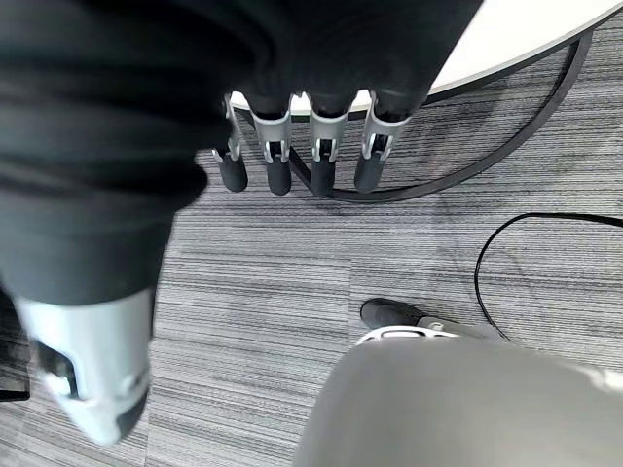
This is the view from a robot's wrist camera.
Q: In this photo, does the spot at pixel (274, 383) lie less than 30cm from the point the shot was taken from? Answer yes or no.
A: No.
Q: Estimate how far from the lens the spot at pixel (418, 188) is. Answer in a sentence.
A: It's roughly 57.4cm from the lens.
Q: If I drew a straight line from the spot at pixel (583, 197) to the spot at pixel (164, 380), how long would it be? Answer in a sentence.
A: It comes to 90.5cm.
